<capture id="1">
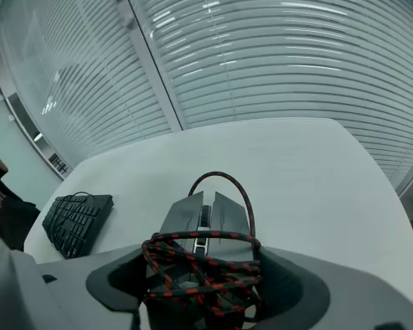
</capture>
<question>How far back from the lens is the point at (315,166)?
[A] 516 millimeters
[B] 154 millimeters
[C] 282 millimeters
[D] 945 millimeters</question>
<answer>[B] 154 millimeters</answer>
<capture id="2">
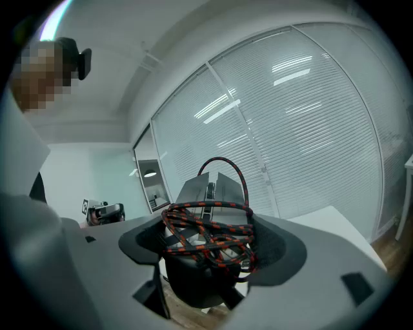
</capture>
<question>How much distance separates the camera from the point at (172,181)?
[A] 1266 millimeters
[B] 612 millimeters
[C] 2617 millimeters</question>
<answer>[A] 1266 millimeters</answer>
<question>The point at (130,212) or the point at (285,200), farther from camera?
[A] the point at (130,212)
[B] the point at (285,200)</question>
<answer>[A] the point at (130,212)</answer>
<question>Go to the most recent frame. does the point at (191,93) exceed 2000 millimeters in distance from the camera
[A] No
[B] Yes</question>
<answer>[A] No</answer>
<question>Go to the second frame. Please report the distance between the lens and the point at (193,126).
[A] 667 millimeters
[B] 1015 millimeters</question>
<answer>[B] 1015 millimeters</answer>
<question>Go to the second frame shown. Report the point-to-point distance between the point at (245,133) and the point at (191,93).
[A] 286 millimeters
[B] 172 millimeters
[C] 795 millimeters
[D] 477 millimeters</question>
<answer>[C] 795 millimeters</answer>
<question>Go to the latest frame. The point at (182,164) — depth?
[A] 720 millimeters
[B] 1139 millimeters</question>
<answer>[B] 1139 millimeters</answer>
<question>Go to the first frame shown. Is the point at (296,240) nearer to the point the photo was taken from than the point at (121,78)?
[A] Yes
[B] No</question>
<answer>[A] Yes</answer>
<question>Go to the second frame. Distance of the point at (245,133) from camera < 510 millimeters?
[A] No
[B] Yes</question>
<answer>[A] No</answer>
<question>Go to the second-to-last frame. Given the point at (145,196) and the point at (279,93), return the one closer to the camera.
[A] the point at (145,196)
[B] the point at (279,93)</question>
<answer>[A] the point at (145,196)</answer>
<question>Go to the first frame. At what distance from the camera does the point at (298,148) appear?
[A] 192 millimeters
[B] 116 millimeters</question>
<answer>[A] 192 millimeters</answer>
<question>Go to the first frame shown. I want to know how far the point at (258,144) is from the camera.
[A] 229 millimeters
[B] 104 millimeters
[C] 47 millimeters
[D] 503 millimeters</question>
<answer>[A] 229 millimeters</answer>
